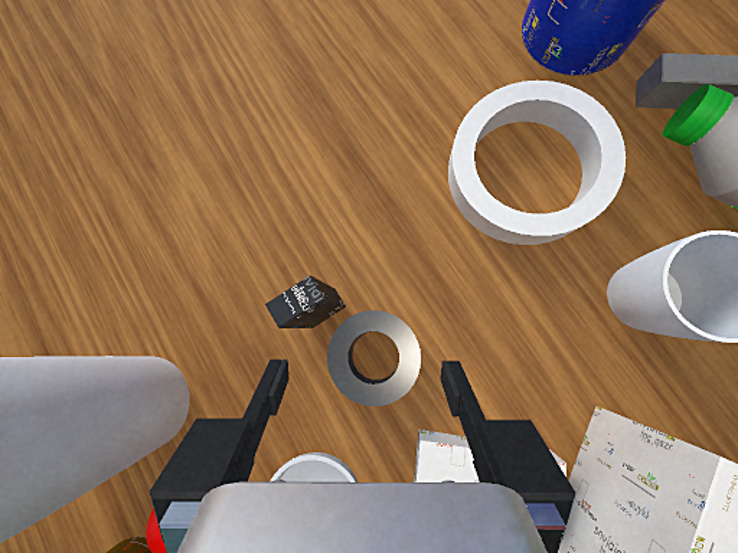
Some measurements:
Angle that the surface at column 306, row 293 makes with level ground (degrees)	0
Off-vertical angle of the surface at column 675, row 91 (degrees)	0
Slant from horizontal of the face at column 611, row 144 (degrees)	0
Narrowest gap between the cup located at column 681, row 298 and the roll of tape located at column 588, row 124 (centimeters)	3
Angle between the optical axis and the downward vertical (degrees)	10
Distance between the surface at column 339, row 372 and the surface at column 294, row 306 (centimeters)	6
